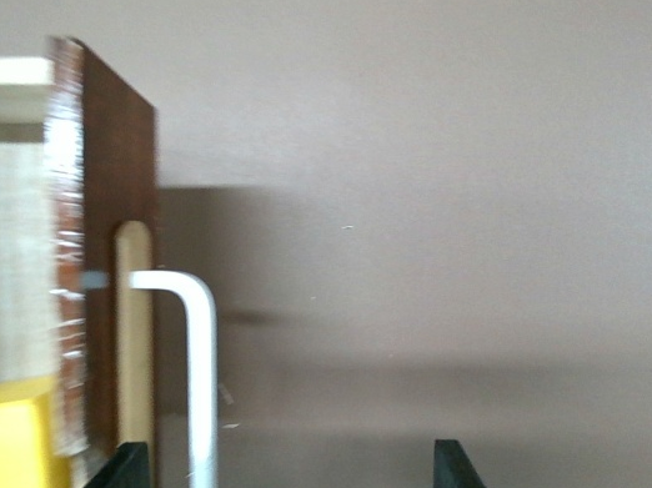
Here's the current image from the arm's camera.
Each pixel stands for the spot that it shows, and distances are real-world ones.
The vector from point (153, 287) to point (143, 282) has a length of 0.004 m.
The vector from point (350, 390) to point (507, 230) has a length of 0.159 m.
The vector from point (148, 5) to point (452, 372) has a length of 0.342 m.
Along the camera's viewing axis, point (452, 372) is 0.341 m out.
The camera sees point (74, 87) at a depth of 0.159 m.
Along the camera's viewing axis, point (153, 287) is 0.184 m out.
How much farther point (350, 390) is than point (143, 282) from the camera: 0.160 m.
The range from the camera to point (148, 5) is 0.354 m.
